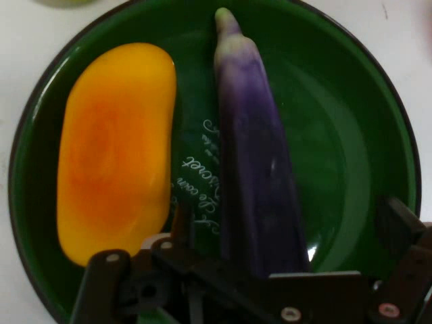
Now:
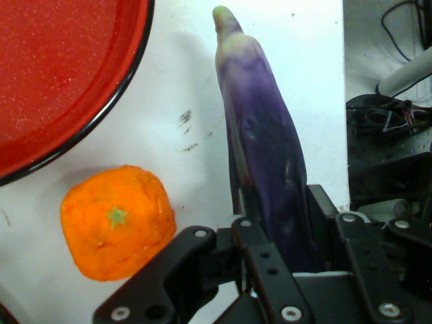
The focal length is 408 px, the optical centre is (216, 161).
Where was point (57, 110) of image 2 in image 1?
out of view
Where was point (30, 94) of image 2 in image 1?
out of view
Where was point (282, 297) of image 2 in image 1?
on the gripper
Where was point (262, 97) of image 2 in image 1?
moved
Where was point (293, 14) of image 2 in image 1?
out of view
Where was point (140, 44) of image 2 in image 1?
out of view
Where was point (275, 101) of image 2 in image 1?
moved
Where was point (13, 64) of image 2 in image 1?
out of view
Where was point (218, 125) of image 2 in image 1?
out of view
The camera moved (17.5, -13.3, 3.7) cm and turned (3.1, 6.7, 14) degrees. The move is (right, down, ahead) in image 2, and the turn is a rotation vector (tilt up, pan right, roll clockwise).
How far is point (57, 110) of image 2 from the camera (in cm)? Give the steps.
Same point in image 1: out of view, so can't triangulate
Estimated depth ≈ 24.8 cm
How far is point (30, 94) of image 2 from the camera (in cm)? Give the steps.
Same point in image 1: out of view, so can't triangulate
Estimated depth ≈ 24.9 cm
